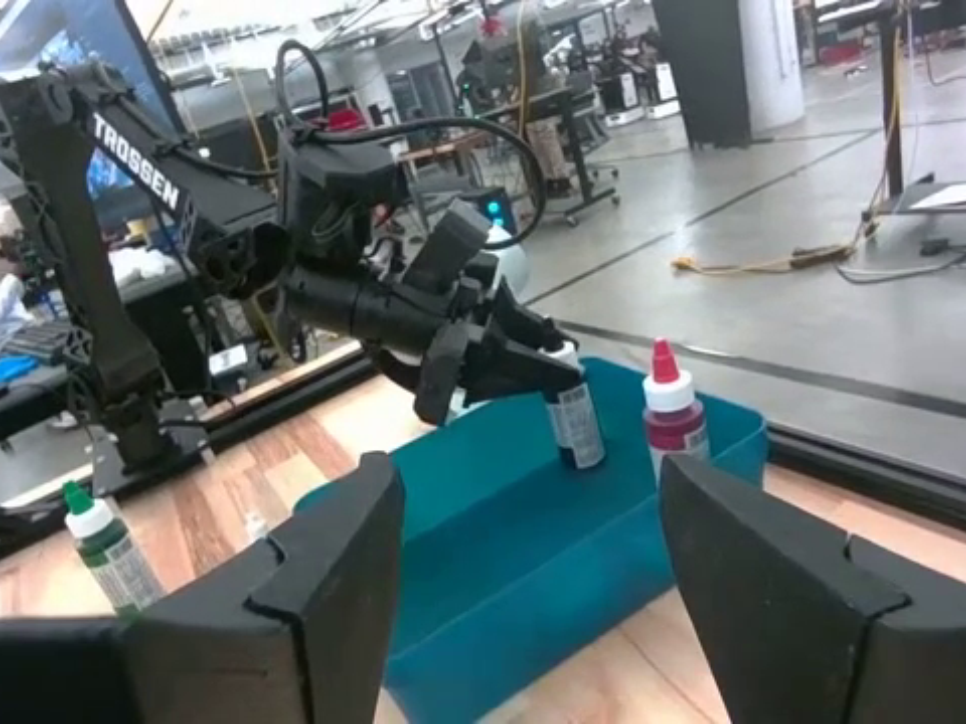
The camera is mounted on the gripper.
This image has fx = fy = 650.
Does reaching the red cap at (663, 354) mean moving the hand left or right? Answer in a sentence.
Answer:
The side of the gripper that the red cap at (663, 354) is on is the right.
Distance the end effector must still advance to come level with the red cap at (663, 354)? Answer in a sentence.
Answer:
The gripper's remaining advance to be level with the red cap at (663, 354) is 25.7 centimeters.
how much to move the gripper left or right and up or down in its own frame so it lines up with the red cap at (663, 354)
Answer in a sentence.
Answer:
The alignment correction needed for the red cap at (663, 354) in the end effector's frame is 9.9 centimeters to the right and 7.0 centimeters down.
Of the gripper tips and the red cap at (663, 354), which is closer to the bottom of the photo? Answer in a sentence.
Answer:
The gripper tips are nearer the bottom of the photo than the red cap at (663, 354).
